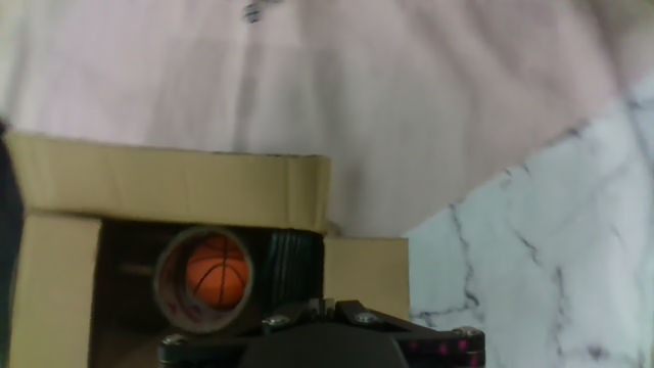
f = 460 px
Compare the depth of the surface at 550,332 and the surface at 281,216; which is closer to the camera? the surface at 281,216
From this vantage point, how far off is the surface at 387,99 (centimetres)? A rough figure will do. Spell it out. forty-five centimetres
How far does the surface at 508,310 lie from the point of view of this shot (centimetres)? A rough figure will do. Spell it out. forty-four centimetres
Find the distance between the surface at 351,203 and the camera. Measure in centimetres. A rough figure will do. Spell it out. forty-five centimetres
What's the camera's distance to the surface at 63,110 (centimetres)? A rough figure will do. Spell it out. forty-six centimetres
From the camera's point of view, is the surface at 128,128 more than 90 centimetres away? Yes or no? no
